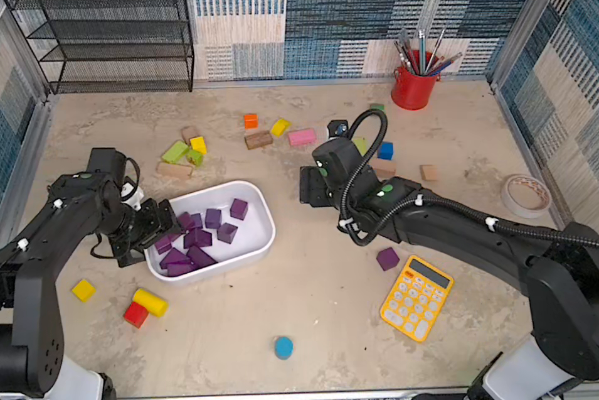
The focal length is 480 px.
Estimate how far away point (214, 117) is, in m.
1.170
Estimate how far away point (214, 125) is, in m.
1.151
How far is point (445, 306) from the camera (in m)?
0.864
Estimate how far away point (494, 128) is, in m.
1.145
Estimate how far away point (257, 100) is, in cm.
120.8
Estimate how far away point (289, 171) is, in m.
1.062
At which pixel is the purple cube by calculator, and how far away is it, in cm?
(388, 259), 91.4 cm
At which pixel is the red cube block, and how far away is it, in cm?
(135, 315), 85.4 cm
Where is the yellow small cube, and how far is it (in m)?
(84, 290), 0.890 m
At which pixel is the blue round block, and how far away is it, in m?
(284, 346), 0.816 m
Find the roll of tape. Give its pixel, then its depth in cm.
(517, 209), 97.8 cm
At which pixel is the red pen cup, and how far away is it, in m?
(409, 91), 1.159 m
